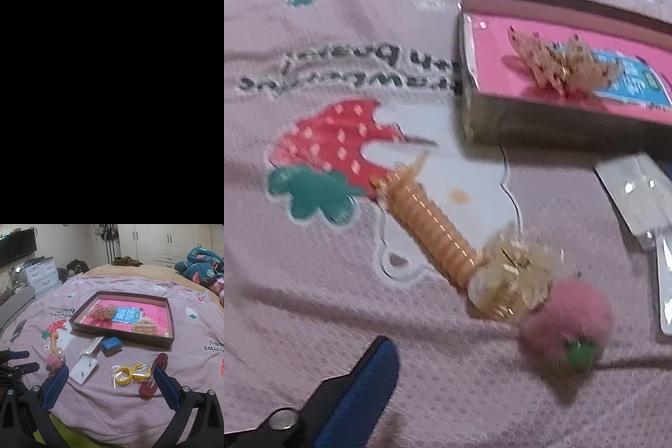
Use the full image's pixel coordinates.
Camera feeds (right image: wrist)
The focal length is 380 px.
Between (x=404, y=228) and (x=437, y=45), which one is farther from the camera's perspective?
(x=437, y=45)

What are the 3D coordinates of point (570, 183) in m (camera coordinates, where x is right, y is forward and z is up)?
(0.075, 0.228, 0.026)

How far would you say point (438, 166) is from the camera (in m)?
0.227

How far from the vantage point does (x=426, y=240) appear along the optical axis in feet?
0.610

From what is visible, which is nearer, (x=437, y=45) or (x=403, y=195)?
(x=403, y=195)

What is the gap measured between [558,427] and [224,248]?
184mm

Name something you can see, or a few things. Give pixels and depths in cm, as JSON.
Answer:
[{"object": "pink blanket", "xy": [224, 232], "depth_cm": 18.5}]

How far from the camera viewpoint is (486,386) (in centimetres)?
14.9

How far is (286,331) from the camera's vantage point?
6.17 inches

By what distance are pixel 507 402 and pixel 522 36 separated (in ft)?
0.912

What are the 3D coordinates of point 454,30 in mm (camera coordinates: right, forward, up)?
(-2, 339, 186)

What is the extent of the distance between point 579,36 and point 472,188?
10.74 inches

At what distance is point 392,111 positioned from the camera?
26.0 centimetres

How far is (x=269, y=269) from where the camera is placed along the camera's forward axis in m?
0.173

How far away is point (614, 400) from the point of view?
0.147 m

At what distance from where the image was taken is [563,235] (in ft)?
0.660

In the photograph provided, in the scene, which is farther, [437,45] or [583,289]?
[437,45]

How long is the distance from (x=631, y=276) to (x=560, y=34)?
11.54 inches
